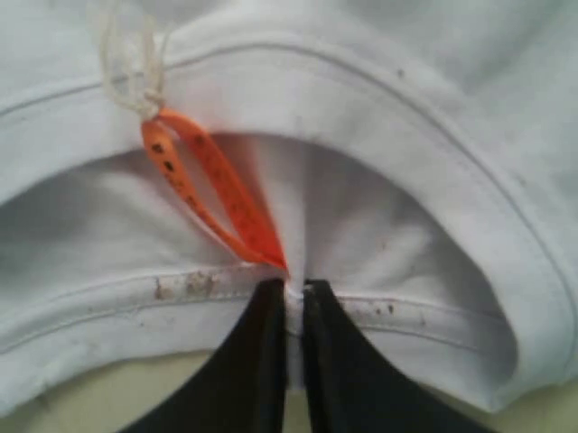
**I'm wondering how far pixel (144, 394) is from pixel (384, 203).
1. 1.7 in 2. 1.2 in 3. 2.5 in 4. 3.5 in**
4. 3.5 in

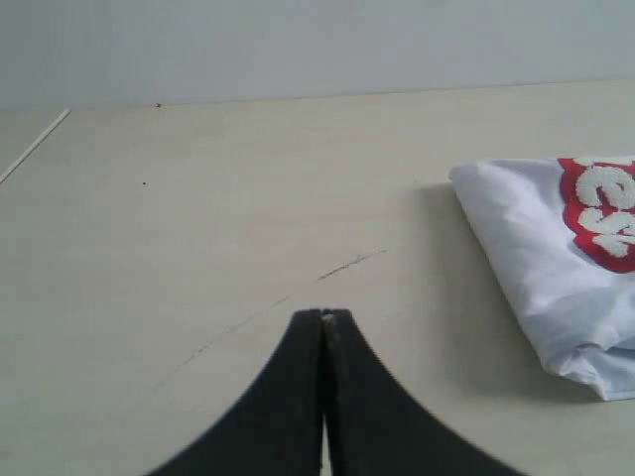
**I'm wondering how far pixel (51, 237) is from pixel (181, 114).
1. 10.4 in 2. 5.7 in 3. 1.7 in 4. 3.2 in**
1. 10.4 in

